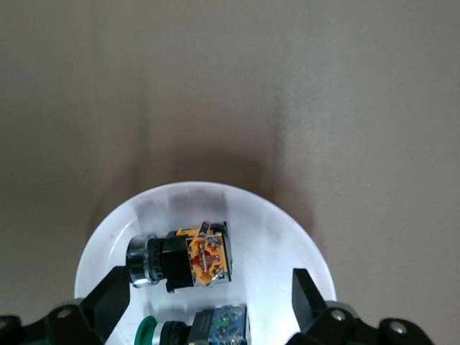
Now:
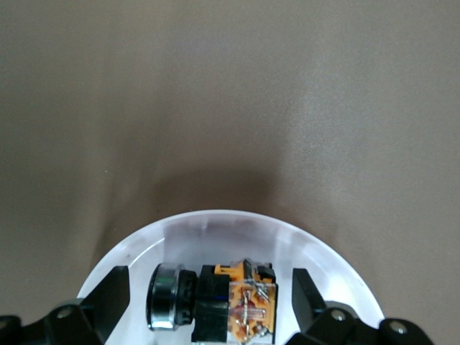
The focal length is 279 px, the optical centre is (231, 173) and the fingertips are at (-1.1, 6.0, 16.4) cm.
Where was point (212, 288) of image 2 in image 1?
[175, 246]
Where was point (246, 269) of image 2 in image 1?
[202, 229]
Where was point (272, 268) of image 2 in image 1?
[225, 225]
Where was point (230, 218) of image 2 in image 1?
[185, 189]
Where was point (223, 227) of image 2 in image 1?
[182, 198]
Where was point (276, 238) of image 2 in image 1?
[225, 200]
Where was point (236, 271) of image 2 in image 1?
[194, 231]
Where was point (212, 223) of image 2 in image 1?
[172, 196]
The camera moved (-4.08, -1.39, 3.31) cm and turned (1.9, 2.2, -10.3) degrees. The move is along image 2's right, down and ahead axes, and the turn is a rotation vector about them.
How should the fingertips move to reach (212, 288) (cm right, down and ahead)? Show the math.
Same point in image 1: (175, 246)
Lens distortion: small
Without the rotation = (175, 246) rotated by (-1.9, -2.2, 10.3) degrees = (150, 244)
Parallax in x = 150 - 212 = -62 px
Pixels from centre = 150 - 231 = -81 px
Depth = (focal length * move right - pixels from centre * move ahead) / parallax = (279 * (-4.08) - (-81) * 3.31) / (-62) = (-1138.32 - (-268.11)) / (-62) = -870.21 / (-62) = 14.0 cm
Right of the camera = (x - centre x) * depth / focal length = (212 - 231) * 14.0 / 279 = -1.0 cm
Down from the camera = (y - centre y) * depth / focal length = (288 - 173) * 14.0 / 279 = 5.8 cm
Offset = (right, down, depth) - fingertips = (-1.0, 5.8, 14.0) - (-1.1, 6.0, 16.4) = (0.1, -0.2, -2.4) cm
Between the fingers? yes
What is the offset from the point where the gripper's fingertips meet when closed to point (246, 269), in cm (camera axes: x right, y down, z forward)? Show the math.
Same point in image 1: (202, 229)
Lens distortion: small
Without the rotation = (202, 229) rotated by (-1.9, -2.2, 10.3) degrees = (180, 232)
Parallax in x = 180 - 246 = -66 px
Pixels from centre = 180 - 231 = -51 px
Depth = (focal length * move right - pixels from centre * move ahead) / parallax = (279 * (-4.08) - (-51) * 3.31) / (-66) = (-1138.32 - (-168.81)) / (-66) = -969.51 / (-66) = 14.7 cm
Right of the camera = (x - centre x) * depth / focal length = (246 - 231) * 14.7 / 279 = 0.8 cm
Down from the camera = (y - centre y) * depth / focal length = (269 - 173) * 14.7 / 279 = 5.1 cm
Offset = (right, down, depth) - fingertips = (0.8, 5.1, 14.7) - (-1.1, 6.0, 16.4) = (1.9, -0.9, -1.7) cm
Between the fingers? maybe
